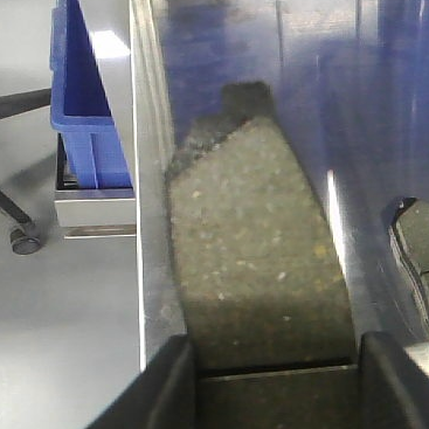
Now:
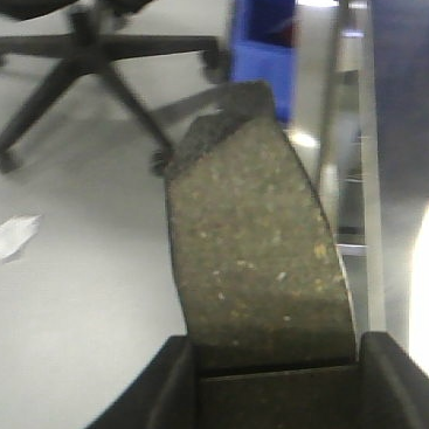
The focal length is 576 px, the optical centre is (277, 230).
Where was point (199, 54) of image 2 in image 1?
[48, 109]
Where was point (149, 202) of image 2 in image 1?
[14, 287]
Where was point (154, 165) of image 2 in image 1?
[15, 243]
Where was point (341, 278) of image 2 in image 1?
moved
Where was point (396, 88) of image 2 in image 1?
hidden
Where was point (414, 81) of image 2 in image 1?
hidden
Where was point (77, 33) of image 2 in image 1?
out of view
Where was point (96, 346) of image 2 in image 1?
out of view
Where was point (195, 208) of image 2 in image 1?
moved
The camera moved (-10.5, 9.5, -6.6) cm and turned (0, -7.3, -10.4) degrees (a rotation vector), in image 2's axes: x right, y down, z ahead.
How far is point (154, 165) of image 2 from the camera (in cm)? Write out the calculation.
Match in image 1: (15, 243)
Lens distortion: small
With the camera's turn undone = (15, 243) rotated by (0, 7.3, 10.4) degrees = (101, 204)
Disparity in x = 101 - 154 = -53 px
Pixels from centre = 101 - 277 = -176 px
Depth = (focal length · move right - pixels from centre · move ahead) / disparity = (576 · (-10.5) - (-176) · (-6.6)) / (-53) = (-6048 - 1161.6) / (-53) = -7209.6 / (-53) = 136.0 cm
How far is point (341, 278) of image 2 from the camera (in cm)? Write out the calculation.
Match in image 1: it moved, so can't triangulate
Depth ≈ 11.1 cm
